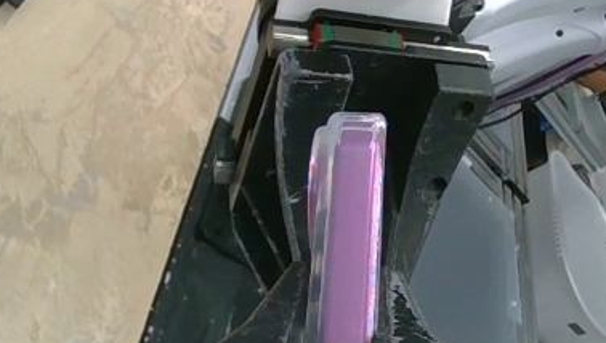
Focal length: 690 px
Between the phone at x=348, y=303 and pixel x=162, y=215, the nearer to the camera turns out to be the phone at x=348, y=303.
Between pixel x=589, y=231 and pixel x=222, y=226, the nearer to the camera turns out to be pixel x=222, y=226.
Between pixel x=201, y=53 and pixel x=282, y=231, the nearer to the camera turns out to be pixel x=282, y=231.
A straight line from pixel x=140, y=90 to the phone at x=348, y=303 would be 19.7in long.
